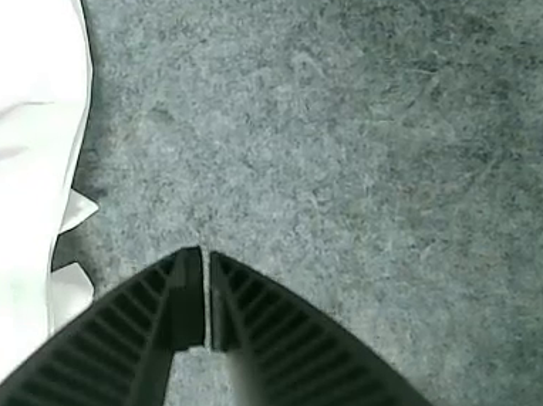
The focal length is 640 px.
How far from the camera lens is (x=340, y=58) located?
25.6cm

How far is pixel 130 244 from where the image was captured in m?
0.27

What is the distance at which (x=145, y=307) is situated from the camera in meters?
0.11

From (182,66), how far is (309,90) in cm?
5.3

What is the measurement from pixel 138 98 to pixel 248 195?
0.200 ft

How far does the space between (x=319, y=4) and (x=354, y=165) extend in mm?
66

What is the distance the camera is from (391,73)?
0.26 metres

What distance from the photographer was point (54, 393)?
91mm

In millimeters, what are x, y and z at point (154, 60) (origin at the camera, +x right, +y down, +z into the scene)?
(-49, -59, 261)

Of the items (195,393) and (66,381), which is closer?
(66,381)

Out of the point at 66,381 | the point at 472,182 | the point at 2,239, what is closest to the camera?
the point at 66,381

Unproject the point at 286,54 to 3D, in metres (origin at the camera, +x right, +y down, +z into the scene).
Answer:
(0.006, -0.060, 0.257)

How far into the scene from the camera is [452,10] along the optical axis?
25.2 cm

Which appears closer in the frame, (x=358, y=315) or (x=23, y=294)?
(x=23, y=294)

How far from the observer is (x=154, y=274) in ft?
0.41

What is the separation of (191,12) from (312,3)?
1.94 inches

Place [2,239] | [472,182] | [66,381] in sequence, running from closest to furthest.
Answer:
[66,381]
[2,239]
[472,182]

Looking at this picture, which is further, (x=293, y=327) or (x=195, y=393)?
(x=195, y=393)

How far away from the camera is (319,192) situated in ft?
0.87

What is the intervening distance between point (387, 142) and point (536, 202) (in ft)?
0.20

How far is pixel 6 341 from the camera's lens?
235 mm

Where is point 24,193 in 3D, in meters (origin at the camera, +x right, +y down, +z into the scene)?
(-0.091, -0.003, 0.232)

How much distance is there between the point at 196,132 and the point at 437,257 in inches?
4.35
